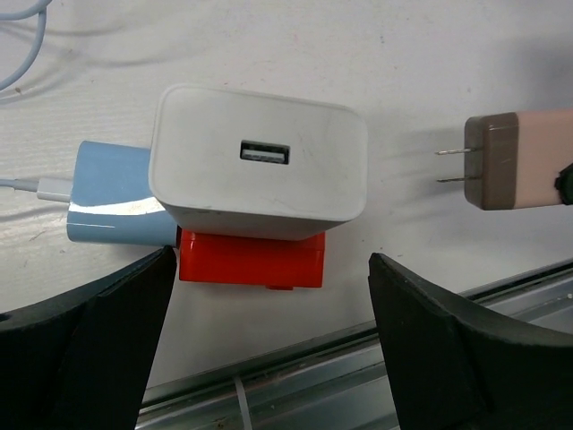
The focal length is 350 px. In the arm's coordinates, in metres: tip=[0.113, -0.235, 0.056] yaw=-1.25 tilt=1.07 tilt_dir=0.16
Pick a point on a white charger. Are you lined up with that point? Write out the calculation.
White charger: pixel (249, 165)
Where the gripper would land if it went straight down: (271, 258)
Error right in the picture: about -0.022 m
Error up in the picture: about 0.019 m
Picture right, in the arm's axes = (cos(yaw), sin(yaw)) = (cos(-1.25), sin(-1.25)) = (0.315, -0.949)
Picture up, in the arm's axes = (-sin(yaw), cos(yaw)) = (0.949, 0.315)
Move = error right * picture right + error up * picture up = -0.022 * (0.315, -0.949) + 0.019 * (0.949, 0.315) = (0.011, 0.027) m
New position = tip + move = (0.113, -0.235) + (0.011, 0.027) = (0.124, -0.208) m
Distance to move = sqrt(0.011^2 + 0.027^2) = 0.029 m
Lined up (within 0.02 m)? 0.029 >= 0.02, so no
